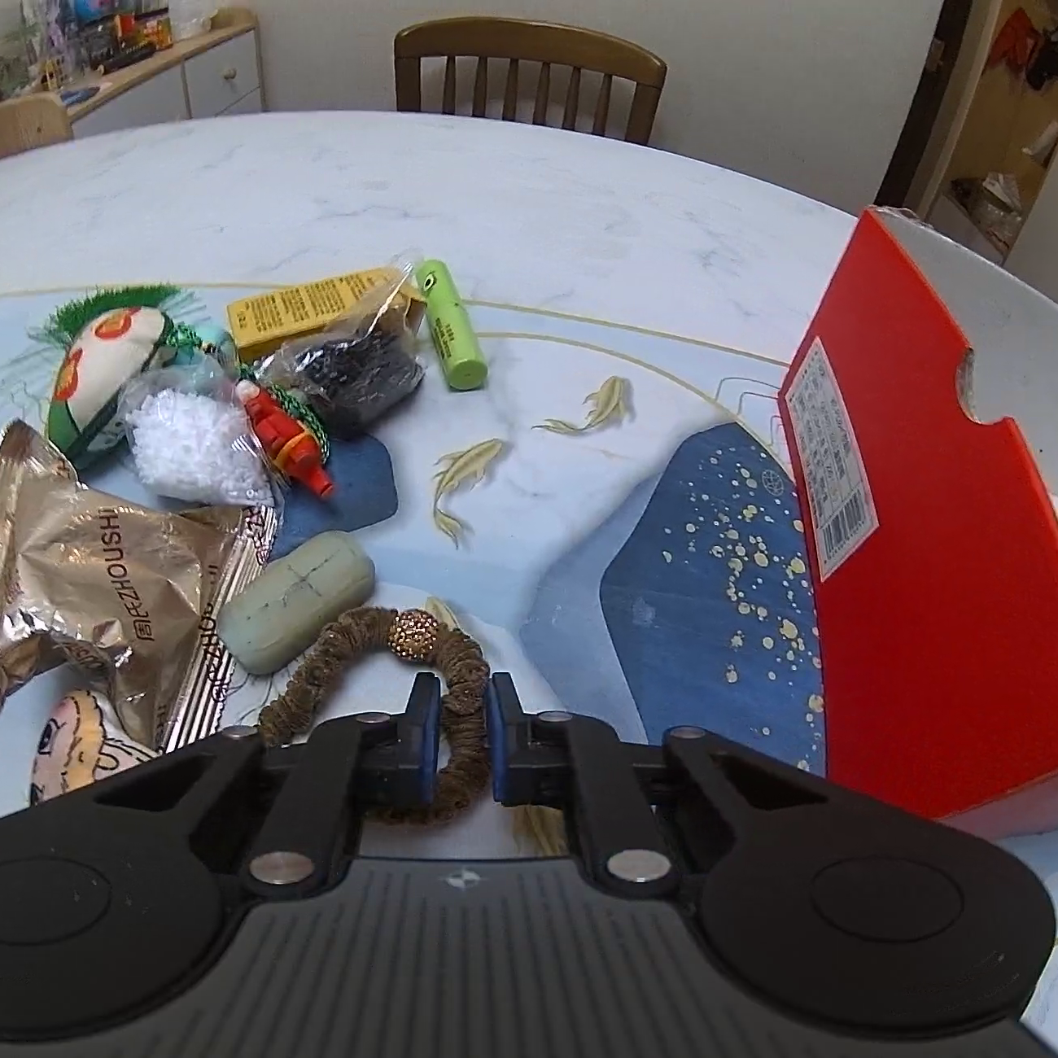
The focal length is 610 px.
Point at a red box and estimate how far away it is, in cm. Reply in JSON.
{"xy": [938, 521], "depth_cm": 13.2}
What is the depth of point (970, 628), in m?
0.112
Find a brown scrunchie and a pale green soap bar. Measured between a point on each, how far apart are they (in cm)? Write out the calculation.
Brown scrunchie: pixel (378, 651), depth: about 18.0 cm
Pale green soap bar: pixel (299, 598), depth: about 17.4 cm
Difference in the image plane: about 2.8 cm
Depth difference = 18.0 - 17.4 = 0.6 cm
Distance = sqrt(difference in the image plane^2 + depth difference^2) = sqrt(2.8^2 + 0.6^2) = 2.9 cm
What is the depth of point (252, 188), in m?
0.358
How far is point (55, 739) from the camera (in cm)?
13.1
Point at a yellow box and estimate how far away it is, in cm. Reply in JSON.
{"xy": [303, 309], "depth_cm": 22.8}
